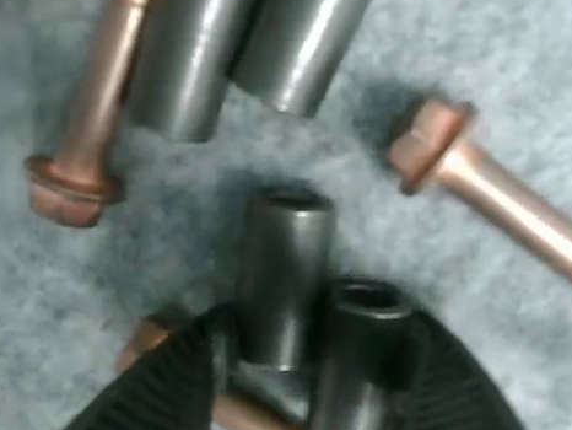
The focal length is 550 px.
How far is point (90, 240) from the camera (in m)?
0.123
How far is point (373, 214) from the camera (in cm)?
11.1
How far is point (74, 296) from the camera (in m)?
0.128
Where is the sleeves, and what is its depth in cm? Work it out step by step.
Pixel: (189, 44)
Edges: (142, 22), (233, 55)
Apparent span = √((233 - 142)² + (55 - 22)²) = 97 px
Real span ≈ 1.8 cm
Distance from the camera = focal length · real span / apparent span = 550 · 1.8 / 97 = 10.2 cm
